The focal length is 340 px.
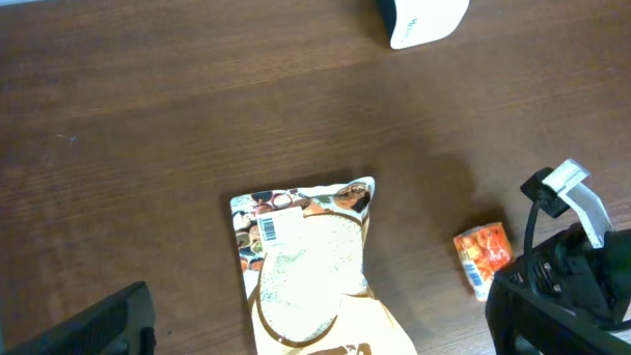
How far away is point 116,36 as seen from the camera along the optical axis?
1.285 feet

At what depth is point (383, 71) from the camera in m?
0.414

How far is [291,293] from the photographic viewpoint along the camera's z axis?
34.8 centimetres

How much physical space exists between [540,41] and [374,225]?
0.340 meters

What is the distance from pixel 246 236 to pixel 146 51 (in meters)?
0.244

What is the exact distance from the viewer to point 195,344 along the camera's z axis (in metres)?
0.342

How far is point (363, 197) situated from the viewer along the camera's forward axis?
35.8cm

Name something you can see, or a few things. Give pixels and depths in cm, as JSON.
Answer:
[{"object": "barcode label", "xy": [267, 225], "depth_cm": 35.8}]

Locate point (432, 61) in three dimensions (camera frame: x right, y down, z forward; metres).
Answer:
(0.148, -0.146, 0.422)

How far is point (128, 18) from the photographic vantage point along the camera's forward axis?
1.302 ft

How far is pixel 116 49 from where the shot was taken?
38.9 centimetres

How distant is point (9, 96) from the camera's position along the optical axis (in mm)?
370

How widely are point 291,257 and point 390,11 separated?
0.301 metres

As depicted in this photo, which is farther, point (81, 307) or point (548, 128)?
point (548, 128)

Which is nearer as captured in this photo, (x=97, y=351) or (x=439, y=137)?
(x=97, y=351)

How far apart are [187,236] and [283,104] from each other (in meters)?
0.181

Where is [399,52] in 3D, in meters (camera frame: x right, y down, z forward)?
(0.105, -0.157, 0.420)

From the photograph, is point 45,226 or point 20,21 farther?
point 20,21
